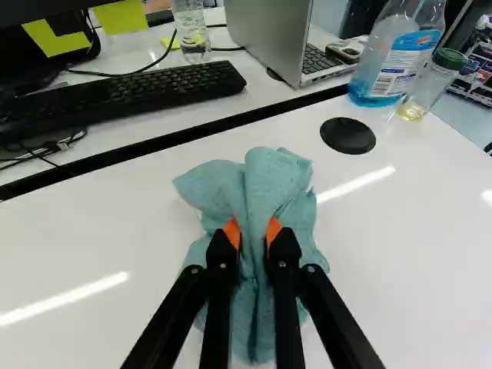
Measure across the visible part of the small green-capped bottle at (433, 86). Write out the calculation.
Real span ≈ 4.5 cm
Edges: (419, 76), (443, 93)
Span in the image = √((443 − 419)² + (93 − 76)²) = 29 px
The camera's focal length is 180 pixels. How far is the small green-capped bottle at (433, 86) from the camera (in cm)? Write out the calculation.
Depth = focal length × real span ÷ span in the image = 180 × 4.5 ÷ 29 = 27.9 cm
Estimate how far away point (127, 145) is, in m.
0.293
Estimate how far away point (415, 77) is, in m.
0.306
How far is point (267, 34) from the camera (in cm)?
35.8
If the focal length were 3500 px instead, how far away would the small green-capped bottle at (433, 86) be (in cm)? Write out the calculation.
Depth = focal length × real span ÷ span in the image = 3500 × 4.5 ÷ 29 = 543.1 cm
